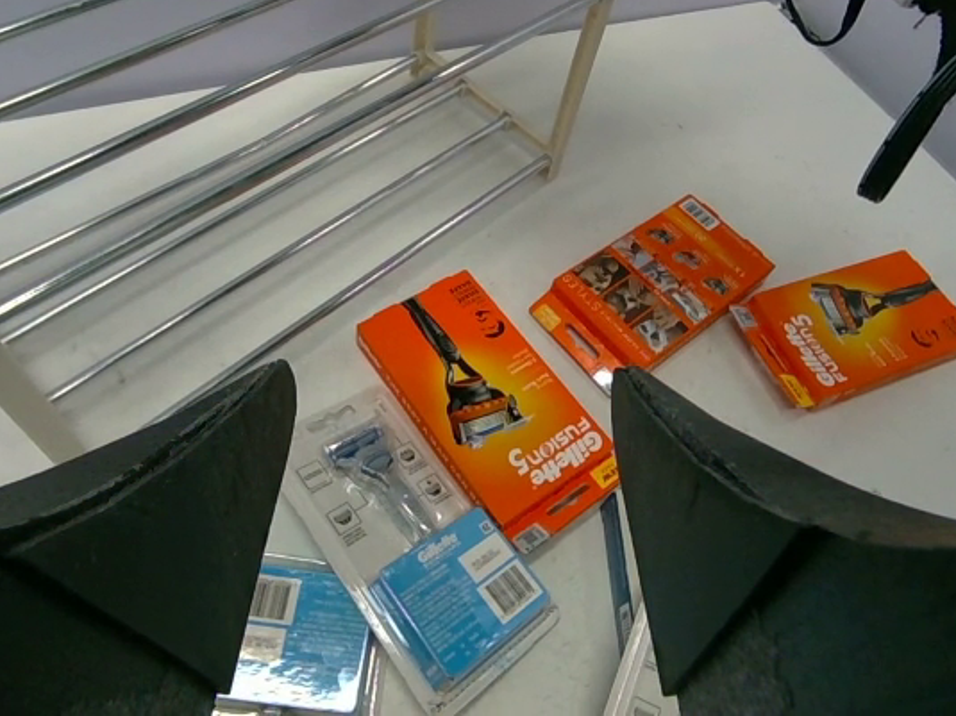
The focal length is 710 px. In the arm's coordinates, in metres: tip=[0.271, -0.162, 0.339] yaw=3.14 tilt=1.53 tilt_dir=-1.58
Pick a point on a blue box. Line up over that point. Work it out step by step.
Blue box: pixel (460, 595)
Where the gripper would land: (393, 647)
Offset right in the picture: about 0.035 m
Offset up in the picture: about 0.027 m
Picture right, in the arm's axes = (cos(yaw), sin(yaw)) = (cos(3.14), sin(3.14)) = (-1.000, 0.002)
Picture up, in the arm's axes = (-sin(yaw), cos(yaw)) = (-0.002, -1.000)
Move = offset right * picture right + offset up * picture up = 0.035 * (-1.000, 0.002) + 0.027 * (-0.002, -1.000) = (-0.035, -0.027) m
New position = tip + move = (0.271, -0.162) + (-0.035, -0.027) = (0.236, -0.189) m
Length of the move = sqrt((-0.035)^2 + (-0.027)^2) = 0.044 m
Already lined up (within 0.02 m)? 0.044 >= 0.02, so no
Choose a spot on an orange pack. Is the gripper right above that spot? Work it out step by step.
Orange pack: pixel (511, 434)
Where the gripper would land: (393, 647)
Offset right in the picture: about 0.068 m
Offset up in the picture: about 0.133 m
Picture right, in the arm's axes = (cos(yaw), sin(yaw)) = (cos(3.14), sin(3.14)) = (-1.000, 0.002)
Picture up, in the arm's axes = (-sin(yaw), cos(yaw)) = (-0.002, -1.000)
Move = offset right * picture right + offset up * picture up = 0.068 * (-1.000, 0.002) + 0.133 * (-0.002, -1.000) = (-0.068, -0.133) m
New position = tip + move = (0.271, -0.162) + (-0.068, -0.133) = (0.203, -0.295) m
Length of the move = sqrt((-0.068)^2 + (-0.133)^2) = 0.149 m
Lined up (within 0.02 m)? 0.149 >= 0.02, so no
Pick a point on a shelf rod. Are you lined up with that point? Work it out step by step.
Shelf rod: pixel (47, 18)
Where the gripper would land: (393, 647)
Offset right in the picture: about -0.232 m
Offset up in the picture: about 0.292 m
Picture right, in the arm's axes = (cos(yaw), sin(yaw)) = (cos(3.14), sin(3.14)) = (-1.000, 0.002)
Picture up, in the arm's axes = (-sin(yaw), cos(yaw)) = (-0.002, -1.000)
Move = offset right * picture right + offset up * picture up = -0.232 * (-1.000, 0.002) + 0.292 * (-0.002, -1.000) = (0.231, -0.292) m
New position = tip + move = (0.271, -0.162) + (0.231, -0.292) = (0.502, -0.454) m
Length of the move = sqrt(0.231^2 + (-0.292)^2) = 0.372 m
Lined up (within 0.02 m)? 0.372 >= 0.02, so no
